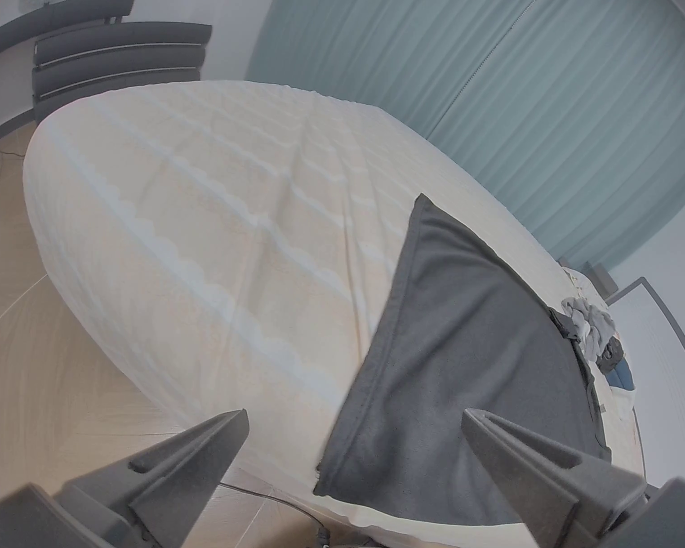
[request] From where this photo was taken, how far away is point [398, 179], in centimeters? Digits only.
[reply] 43.3
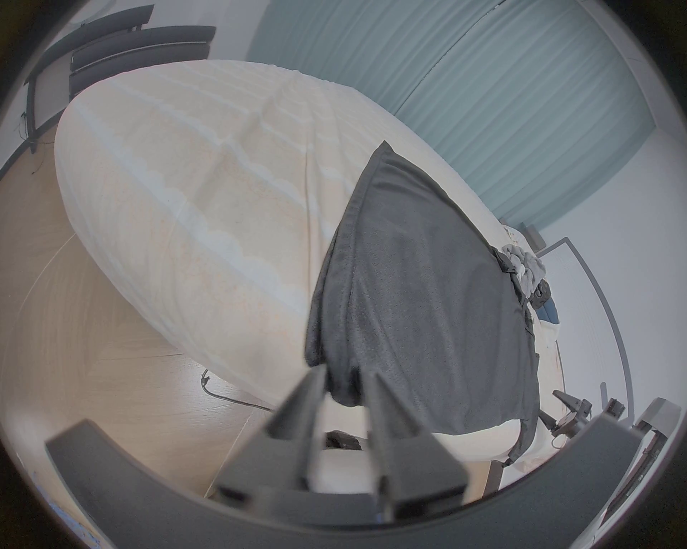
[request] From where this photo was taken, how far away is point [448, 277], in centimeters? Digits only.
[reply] 21.8
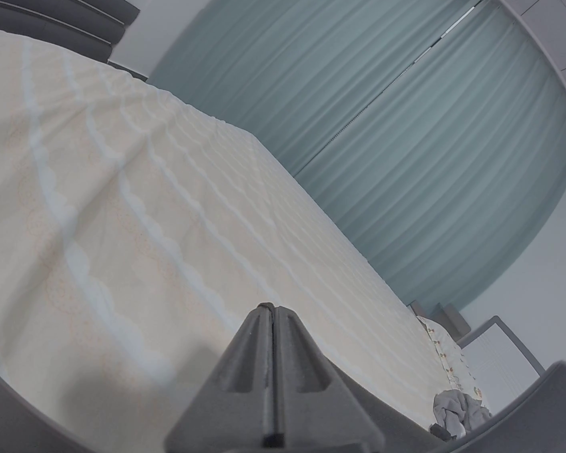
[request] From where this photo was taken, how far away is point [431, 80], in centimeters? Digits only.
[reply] 102.1
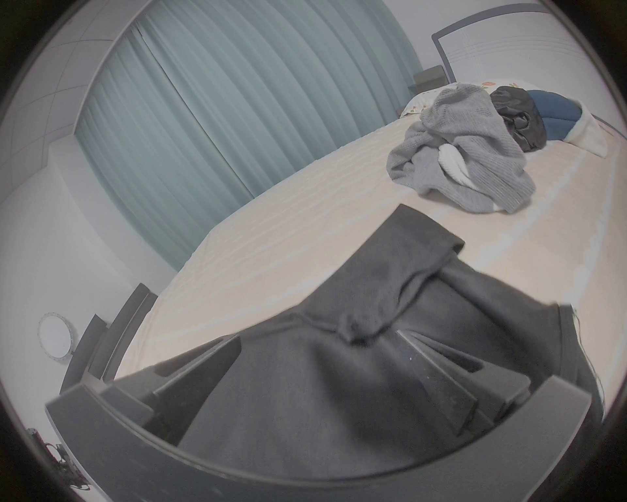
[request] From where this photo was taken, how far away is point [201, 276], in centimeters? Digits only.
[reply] 45.6
